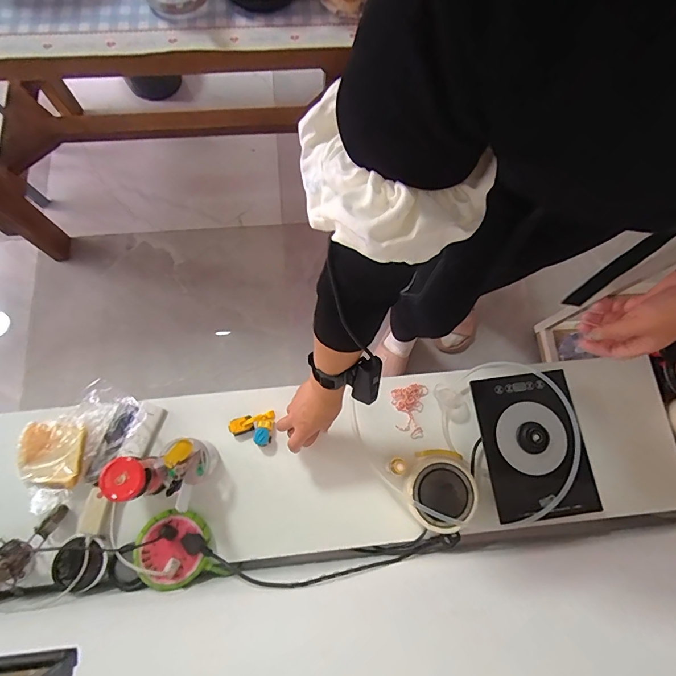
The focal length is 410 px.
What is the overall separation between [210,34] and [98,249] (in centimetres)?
92.9

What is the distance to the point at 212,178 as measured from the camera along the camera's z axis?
141.8cm

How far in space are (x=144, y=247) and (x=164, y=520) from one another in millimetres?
953

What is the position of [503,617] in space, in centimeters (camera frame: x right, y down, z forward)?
(19.5, 32.9, 47.9)

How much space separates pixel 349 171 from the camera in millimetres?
288

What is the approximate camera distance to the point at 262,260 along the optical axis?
4.342 ft

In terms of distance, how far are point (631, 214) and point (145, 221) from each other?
4.515ft

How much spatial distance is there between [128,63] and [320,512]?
2.733 ft

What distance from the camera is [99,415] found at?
75.7 cm

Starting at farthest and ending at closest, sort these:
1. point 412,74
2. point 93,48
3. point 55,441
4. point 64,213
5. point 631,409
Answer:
1. point 64,213
2. point 631,409
3. point 55,441
4. point 93,48
5. point 412,74

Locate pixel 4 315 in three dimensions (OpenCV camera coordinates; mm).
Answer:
(-1127, -76, 1378)

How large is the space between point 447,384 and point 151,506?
0.585 m

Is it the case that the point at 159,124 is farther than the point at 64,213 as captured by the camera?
No

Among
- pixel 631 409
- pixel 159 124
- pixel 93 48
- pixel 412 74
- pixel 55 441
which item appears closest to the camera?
pixel 412 74

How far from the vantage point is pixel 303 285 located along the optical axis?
51.78 inches

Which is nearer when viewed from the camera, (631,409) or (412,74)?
(412,74)

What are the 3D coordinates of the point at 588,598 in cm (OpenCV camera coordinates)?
(30.2, 31.4, 49.1)

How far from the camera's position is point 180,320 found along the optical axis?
1283 millimetres

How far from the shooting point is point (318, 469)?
0.766 meters

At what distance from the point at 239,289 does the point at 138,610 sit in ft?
2.939

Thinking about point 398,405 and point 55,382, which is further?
point 55,382

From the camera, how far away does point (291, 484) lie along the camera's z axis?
2.472 ft

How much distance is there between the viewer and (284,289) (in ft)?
4.313
